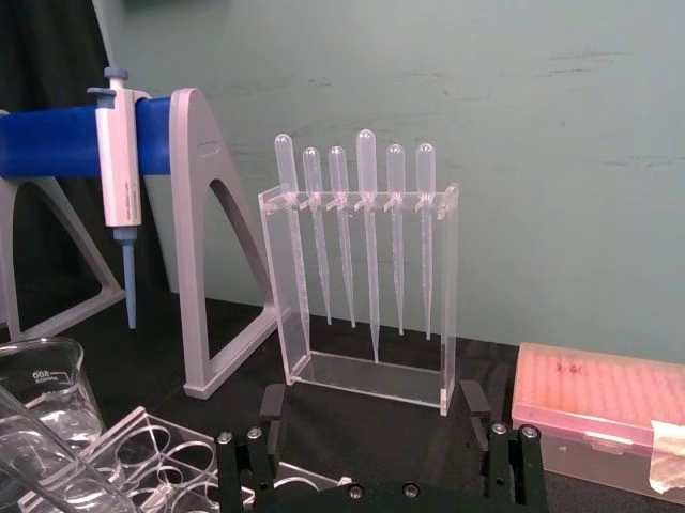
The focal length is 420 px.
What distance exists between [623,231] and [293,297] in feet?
1.732

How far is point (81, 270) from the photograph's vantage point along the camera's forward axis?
0.904 metres

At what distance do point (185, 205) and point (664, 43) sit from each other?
60.6 cm

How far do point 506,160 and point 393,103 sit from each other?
20.3cm

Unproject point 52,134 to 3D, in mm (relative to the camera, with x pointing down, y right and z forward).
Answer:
(-128, -298, 431)

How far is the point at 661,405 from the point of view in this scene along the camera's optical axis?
27.5cm

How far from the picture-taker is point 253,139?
2.666 ft

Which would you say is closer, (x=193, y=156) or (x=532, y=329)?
(x=193, y=156)

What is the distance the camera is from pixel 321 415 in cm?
36.6

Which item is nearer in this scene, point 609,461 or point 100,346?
point 609,461

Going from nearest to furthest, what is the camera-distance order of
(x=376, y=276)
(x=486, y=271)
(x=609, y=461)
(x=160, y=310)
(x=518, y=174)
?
(x=609, y=461)
(x=376, y=276)
(x=160, y=310)
(x=518, y=174)
(x=486, y=271)

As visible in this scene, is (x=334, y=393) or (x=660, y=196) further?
(x=660, y=196)

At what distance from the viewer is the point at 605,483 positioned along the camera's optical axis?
279 mm

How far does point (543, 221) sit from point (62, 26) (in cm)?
93.6

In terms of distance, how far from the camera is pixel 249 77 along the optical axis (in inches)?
30.12

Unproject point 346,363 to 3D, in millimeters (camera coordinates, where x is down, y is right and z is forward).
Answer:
(106, 5, 421)

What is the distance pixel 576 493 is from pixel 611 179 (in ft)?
1.593

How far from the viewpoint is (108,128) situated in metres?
0.359

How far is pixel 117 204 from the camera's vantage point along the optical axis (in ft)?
1.212

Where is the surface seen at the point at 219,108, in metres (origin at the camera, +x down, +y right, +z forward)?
(-0.290, -0.236, 0.815)

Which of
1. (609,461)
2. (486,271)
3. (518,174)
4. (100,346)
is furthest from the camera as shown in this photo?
(486,271)

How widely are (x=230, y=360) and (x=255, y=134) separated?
1.671 feet

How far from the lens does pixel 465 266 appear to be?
0.742 metres
